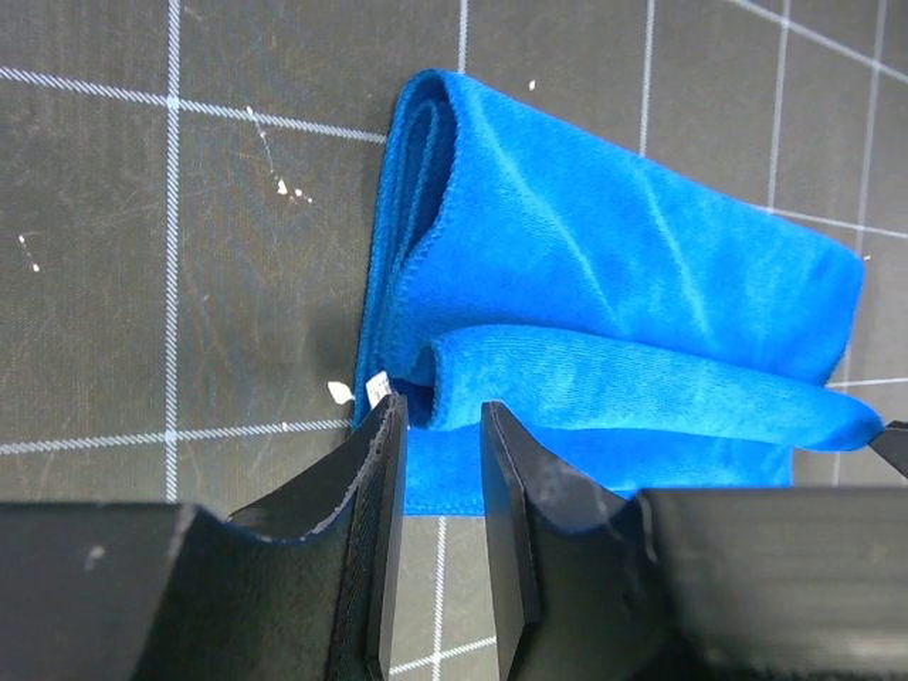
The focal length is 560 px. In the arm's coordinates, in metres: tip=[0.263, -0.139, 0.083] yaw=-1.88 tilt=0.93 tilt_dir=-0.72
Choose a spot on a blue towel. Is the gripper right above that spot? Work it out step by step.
Blue towel: pixel (660, 325)
Spot straight below the gripper: (354, 383)
Offset right in the picture: about 0.148 m
Offset up in the picture: about 0.021 m
Picture right, in the arm's axes = (cos(yaw), sin(yaw)) = (cos(-1.88), sin(-1.88)) = (-0.304, -0.953)
Picture up, in the arm's axes = (-sin(yaw), cos(yaw)) = (0.953, -0.304)
Move = offset right * picture right + offset up * picture up = 0.148 * (-0.304, -0.953) + 0.021 * (0.953, -0.304) = (-0.025, -0.147) m
Target = tip + move = (0.263, -0.139) + (-0.025, -0.147) = (0.238, -0.286) m
Length of the move = sqrt((-0.025)^2 + (-0.147)^2) = 0.149 m
Lined up (within 0.02 m)? 0.149 >= 0.02, so no
